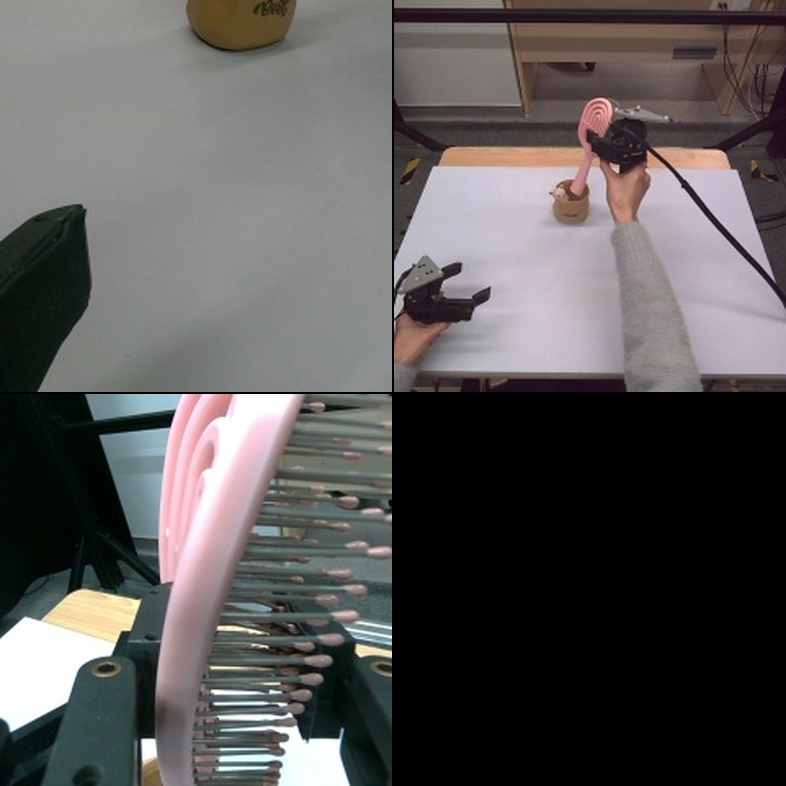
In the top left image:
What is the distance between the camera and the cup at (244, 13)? About 277 mm from the camera.
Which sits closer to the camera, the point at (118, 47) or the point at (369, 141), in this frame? Should be the point at (369, 141).
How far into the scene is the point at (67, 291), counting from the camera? Depth: 82 mm.
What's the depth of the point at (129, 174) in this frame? Close to 198 mm.
